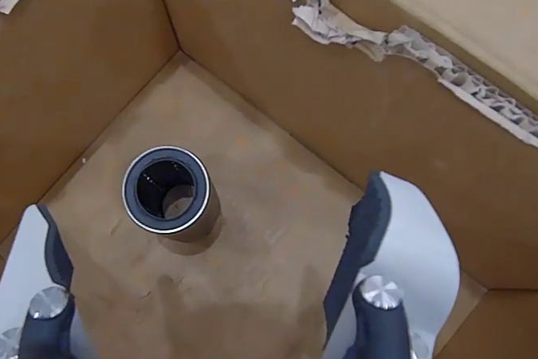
If the cardboard box seen at (494, 1) were shoved to the right across the picture, would it head toward the middle or the edge?
(A) the middle
(B) the edge

B

Starting from the centre of the picture, which direction leads away from the cylinder seen at (169, 195), right or left?
(A) left
(B) right

B

